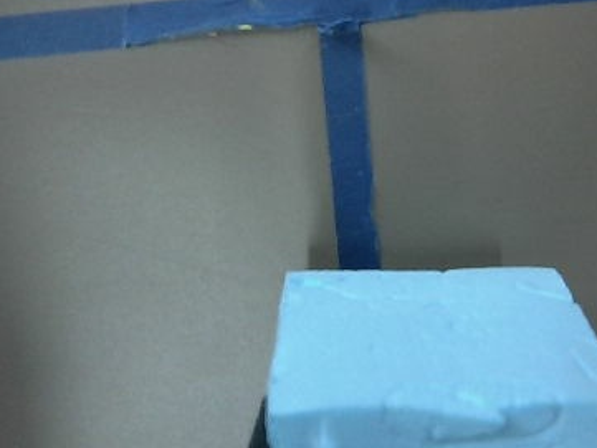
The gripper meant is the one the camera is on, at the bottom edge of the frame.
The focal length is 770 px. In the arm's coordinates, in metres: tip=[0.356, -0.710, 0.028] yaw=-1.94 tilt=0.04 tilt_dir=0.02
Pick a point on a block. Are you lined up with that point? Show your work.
Block: pixel (448, 409)
Spot straight below the gripper: (430, 433)
Offset right in the image ≈ 0.002 m
Offset up in the image ≈ 0.020 m
Image right, in the arm's axes = (cos(yaw), sin(yaw)) = (cos(-1.94), sin(-1.94)) = (-0.361, -0.933)
Image up, in the arm's axes = (-sin(yaw), cos(yaw)) = (0.933, -0.361)
Move = offset right × image right + offset up × image up = 0.002 × (-0.361, -0.933) + 0.020 × (0.933, -0.361) = (0.018, -0.009) m
Target = tip + move = (0.356, -0.710) + (0.018, -0.009) = (0.374, -0.719) m
Distance to move = √(0.018² + (-0.009)²) = 0.02012 m
Lined up (within 0.02 m)? 0.02012 ≥ 0.02, so no
